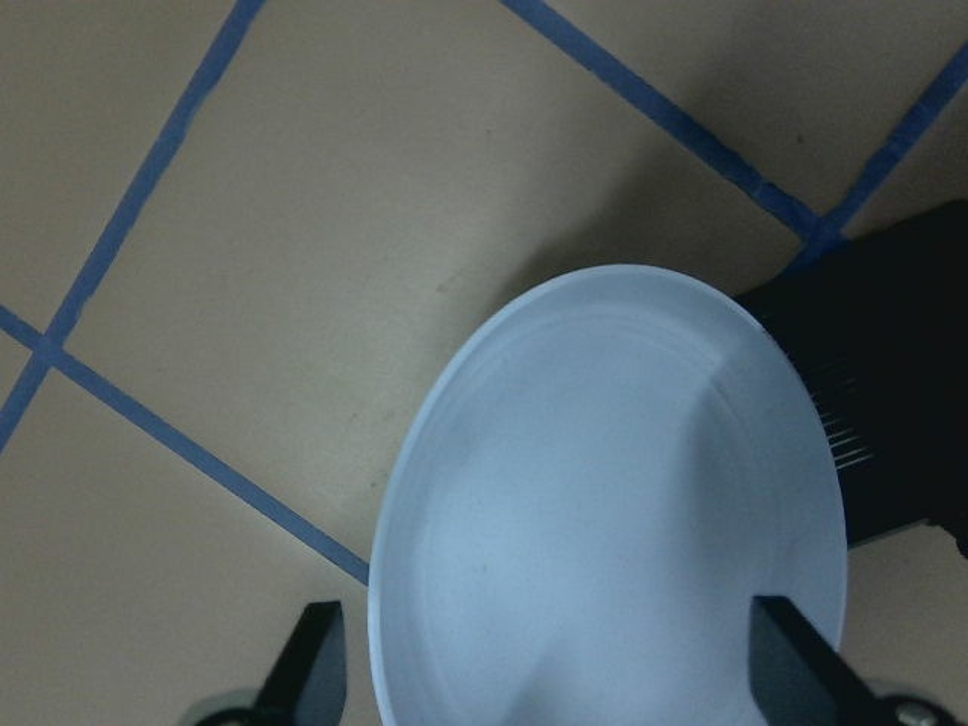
Input: Is the plate at (613, 475) positioned to the left or right of the gripper in this frame? Answer in a sentence.
Output: Horizontally, the plate at (613, 475) is offset from the gripper to the right.
Input: Along the direction of approach, how far does the plate at (613, 475) lie ahead of the tips? Answer in a sentence.
Output: In the gripper's forward direction, the gap from the tips to the plate at (613, 475) measures 11.8 cm.
